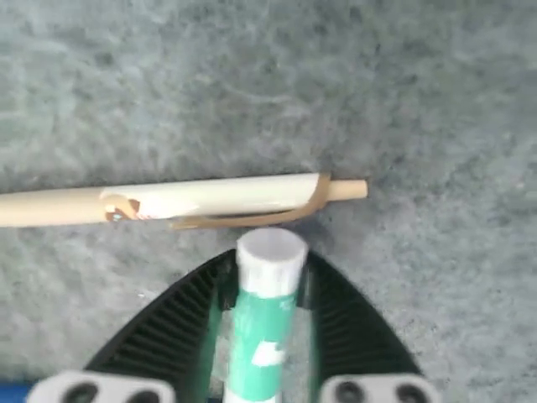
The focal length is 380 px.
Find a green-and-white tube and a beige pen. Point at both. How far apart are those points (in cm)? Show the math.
Green-and-white tube: at (261, 337), depth ≈ 11.7 cm
Beige pen: at (167, 202), depth ≈ 11.0 cm
Gap across the image ≈ 5.0 cm
Depth gap = 11.7 - 11.0 = 0.7 cm
Distance = √(gap across the image² + depth gap²) = √(5.0² + 0.7²) = 5.0 cm
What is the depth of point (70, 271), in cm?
13.4
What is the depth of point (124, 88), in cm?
10.8
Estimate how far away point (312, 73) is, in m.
0.10
